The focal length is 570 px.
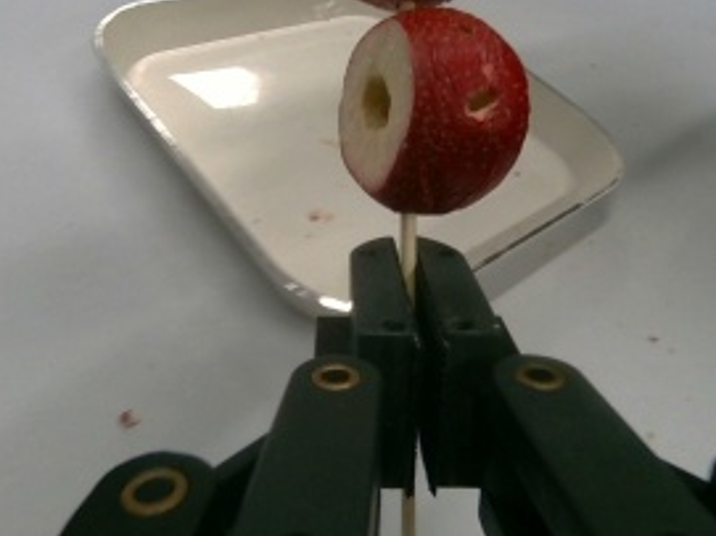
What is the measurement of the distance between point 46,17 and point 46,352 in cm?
14.6

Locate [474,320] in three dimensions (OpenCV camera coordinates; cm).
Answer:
(1.6, 0.7, 7.9)

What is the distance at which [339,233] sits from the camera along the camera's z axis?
0.571ft

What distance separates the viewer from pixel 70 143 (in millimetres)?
173

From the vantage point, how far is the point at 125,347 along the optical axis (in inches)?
5.38

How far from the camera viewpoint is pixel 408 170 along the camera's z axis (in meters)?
0.08

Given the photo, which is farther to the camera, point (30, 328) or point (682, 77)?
point (682, 77)

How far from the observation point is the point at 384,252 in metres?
0.10

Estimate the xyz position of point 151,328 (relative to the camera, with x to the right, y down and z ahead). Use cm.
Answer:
(-5.2, 1.5, 14.2)

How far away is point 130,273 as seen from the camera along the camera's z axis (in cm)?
15.0

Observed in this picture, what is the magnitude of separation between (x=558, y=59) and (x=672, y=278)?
14.1 cm

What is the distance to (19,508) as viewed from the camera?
11.0 centimetres

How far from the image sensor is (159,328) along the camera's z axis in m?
0.14

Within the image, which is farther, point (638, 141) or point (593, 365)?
point (638, 141)

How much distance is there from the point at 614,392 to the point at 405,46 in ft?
0.43

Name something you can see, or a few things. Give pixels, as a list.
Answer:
- thin wooden skewer (410, 236)

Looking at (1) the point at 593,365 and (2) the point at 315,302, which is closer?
(2) the point at 315,302

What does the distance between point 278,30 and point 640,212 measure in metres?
0.16
